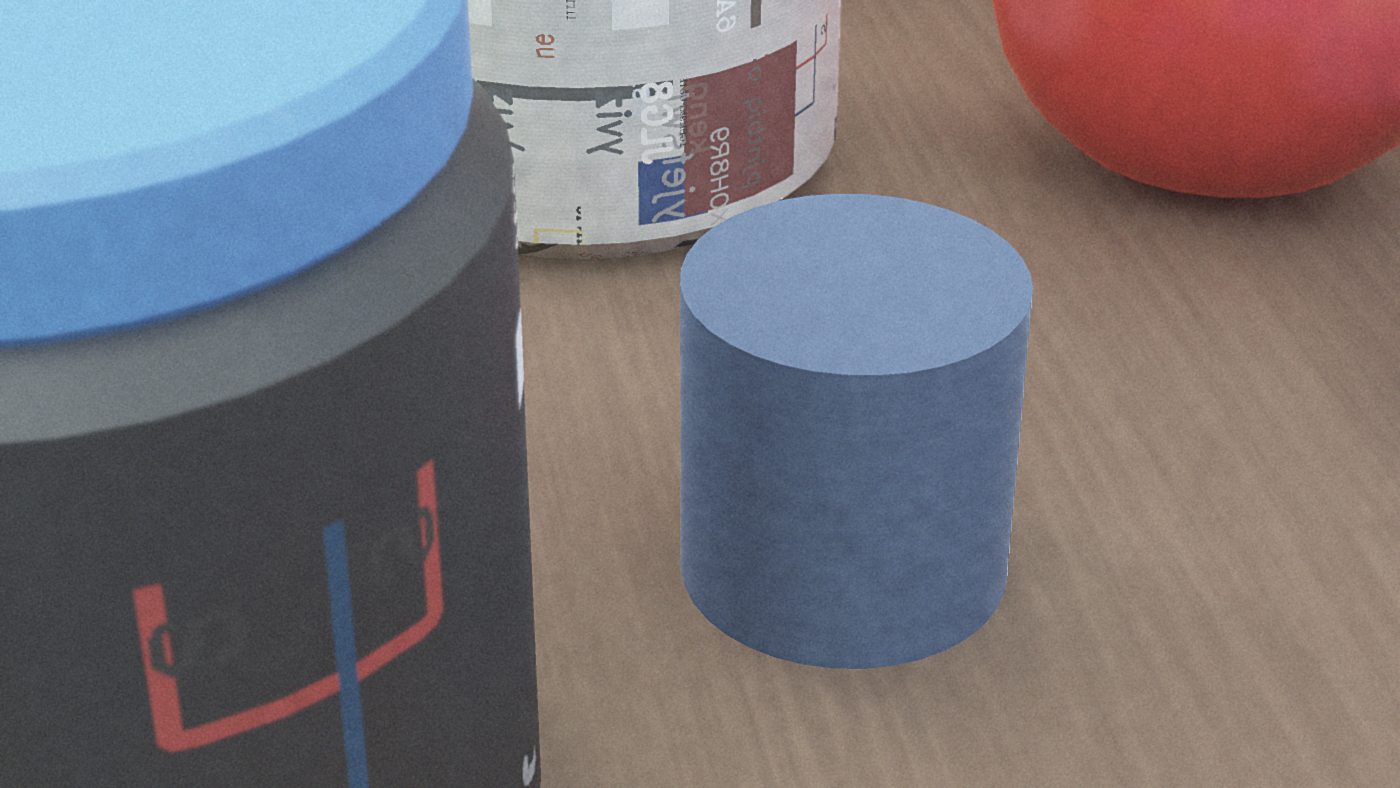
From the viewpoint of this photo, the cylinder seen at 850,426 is 27 cm away.
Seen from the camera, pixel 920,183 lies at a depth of 39 cm.
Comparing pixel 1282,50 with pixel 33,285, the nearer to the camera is pixel 33,285.
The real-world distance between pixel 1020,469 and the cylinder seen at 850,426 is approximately 6 cm.
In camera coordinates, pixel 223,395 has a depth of 19 cm.
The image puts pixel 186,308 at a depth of 19 cm.
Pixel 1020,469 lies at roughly 32 cm from the camera.
